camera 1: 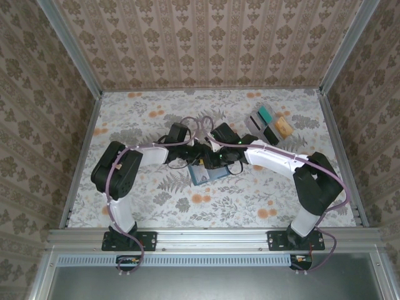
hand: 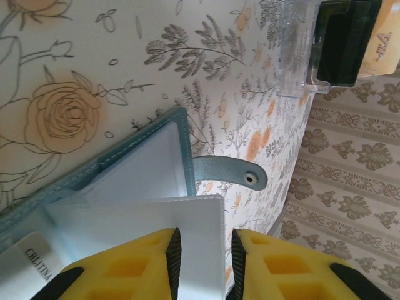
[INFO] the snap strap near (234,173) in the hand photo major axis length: 0.049 metres
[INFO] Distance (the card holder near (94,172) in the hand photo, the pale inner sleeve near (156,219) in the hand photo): 0.034 metres
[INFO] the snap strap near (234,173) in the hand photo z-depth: 0.165 metres
